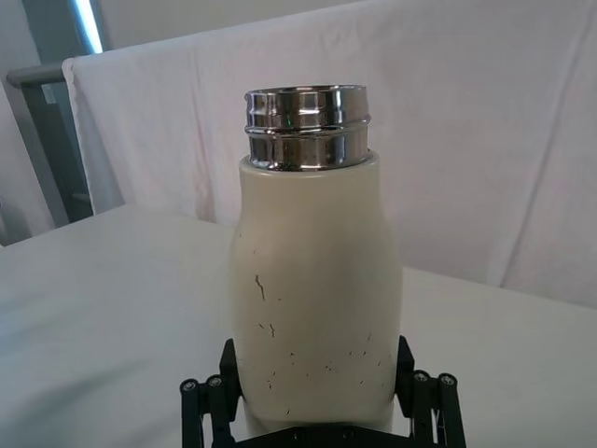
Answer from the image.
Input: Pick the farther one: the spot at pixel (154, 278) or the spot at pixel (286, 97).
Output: The spot at pixel (154, 278).
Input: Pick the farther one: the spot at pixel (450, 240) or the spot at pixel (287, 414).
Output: The spot at pixel (450, 240).
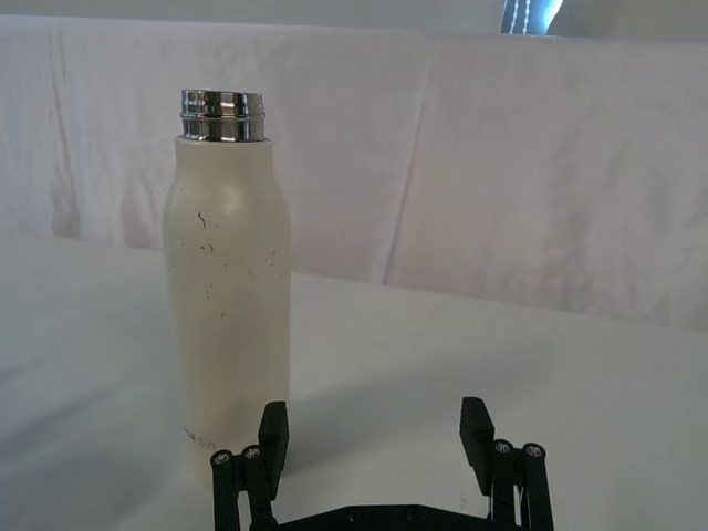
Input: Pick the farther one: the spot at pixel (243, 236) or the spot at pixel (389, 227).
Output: The spot at pixel (389, 227).
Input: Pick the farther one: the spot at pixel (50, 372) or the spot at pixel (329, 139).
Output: The spot at pixel (329, 139).
